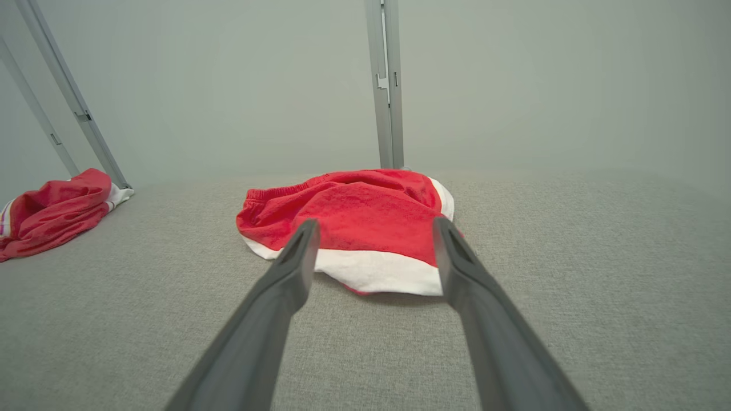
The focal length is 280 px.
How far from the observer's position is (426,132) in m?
0.782

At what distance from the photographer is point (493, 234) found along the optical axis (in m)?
0.309

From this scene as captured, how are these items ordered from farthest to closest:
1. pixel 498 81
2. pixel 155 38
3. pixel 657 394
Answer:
pixel 155 38 > pixel 498 81 > pixel 657 394

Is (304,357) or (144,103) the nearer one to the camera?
(304,357)

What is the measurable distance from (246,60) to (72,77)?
2.107 ft

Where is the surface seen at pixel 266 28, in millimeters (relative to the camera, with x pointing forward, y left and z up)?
(713, 251, 454)

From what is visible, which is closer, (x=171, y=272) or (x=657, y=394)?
(x=657, y=394)

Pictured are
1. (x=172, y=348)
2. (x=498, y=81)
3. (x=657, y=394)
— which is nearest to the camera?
(x=657, y=394)

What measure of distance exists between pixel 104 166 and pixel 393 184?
1228mm

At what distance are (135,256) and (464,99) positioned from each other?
29.19 inches

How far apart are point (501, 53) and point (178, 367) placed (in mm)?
808

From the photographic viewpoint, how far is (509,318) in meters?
0.068

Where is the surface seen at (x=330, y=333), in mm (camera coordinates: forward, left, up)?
(228, 27, -104)

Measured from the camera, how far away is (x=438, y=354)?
0.206 m

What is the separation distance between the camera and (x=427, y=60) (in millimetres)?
696

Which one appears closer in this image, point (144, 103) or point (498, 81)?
point (498, 81)

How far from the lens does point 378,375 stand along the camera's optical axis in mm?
199

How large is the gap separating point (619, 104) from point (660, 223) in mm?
523

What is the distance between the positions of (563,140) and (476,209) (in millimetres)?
551

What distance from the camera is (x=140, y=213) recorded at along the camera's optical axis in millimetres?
465

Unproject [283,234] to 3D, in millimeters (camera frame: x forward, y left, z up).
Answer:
(323, 93, -34)

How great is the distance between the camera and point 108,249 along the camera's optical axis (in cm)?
37.3

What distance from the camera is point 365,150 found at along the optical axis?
0.829 metres
